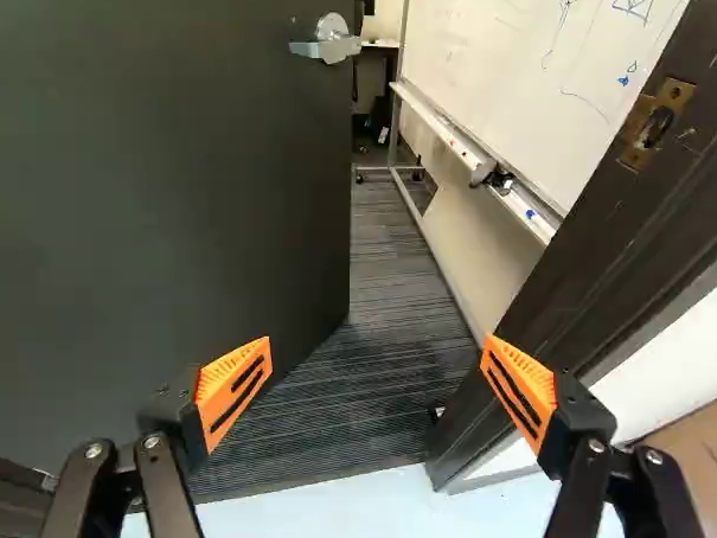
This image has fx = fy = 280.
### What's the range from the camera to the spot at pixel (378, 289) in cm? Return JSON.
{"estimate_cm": 144.2}

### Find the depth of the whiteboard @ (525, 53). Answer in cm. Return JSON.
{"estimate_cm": 77.3}

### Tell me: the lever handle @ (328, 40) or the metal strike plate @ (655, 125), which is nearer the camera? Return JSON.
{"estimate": "metal strike plate"}

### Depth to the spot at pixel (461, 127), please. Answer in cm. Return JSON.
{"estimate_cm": 111.9}

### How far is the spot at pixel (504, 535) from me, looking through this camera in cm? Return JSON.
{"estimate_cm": 76.9}

